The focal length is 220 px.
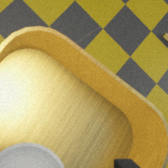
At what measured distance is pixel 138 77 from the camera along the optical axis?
0.263 m

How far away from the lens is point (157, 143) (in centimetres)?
21.4

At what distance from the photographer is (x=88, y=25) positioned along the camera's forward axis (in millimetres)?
247

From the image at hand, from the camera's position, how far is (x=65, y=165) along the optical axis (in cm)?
21.0

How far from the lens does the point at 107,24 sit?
0.845ft

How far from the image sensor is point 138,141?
237 mm

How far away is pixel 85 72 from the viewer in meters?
0.210
